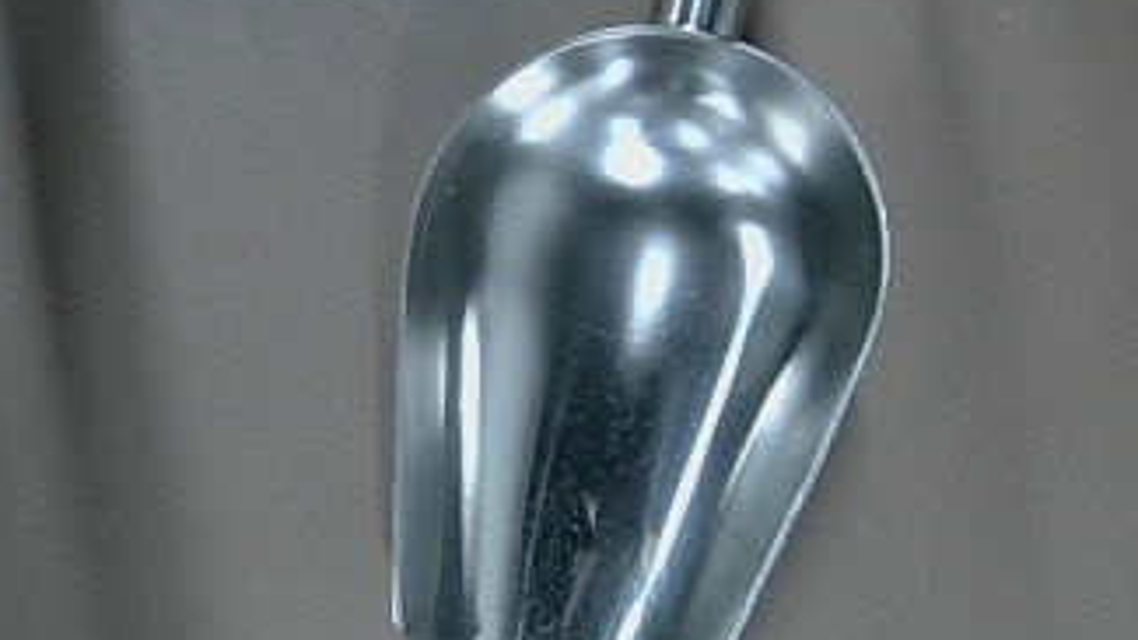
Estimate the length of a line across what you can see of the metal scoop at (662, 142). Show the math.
True size ≈ 8.2 cm
Edge pixels: (469, 110), (873, 177)
Size in the image = √((873 - 469)² + (177 - 110)²) = 410 px
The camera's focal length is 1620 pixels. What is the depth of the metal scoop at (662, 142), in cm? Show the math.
Distance = focal length · true size / size in the image = 1620 · 8.2 / 410 = 32.4 cm
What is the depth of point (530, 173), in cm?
33.1
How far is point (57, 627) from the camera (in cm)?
36.7
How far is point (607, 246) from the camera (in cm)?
33.3
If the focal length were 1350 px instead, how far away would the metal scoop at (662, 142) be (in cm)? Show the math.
Distance = focal length · true size / size in the image = 1350 · 8.2 / 410 = 27.0 cm
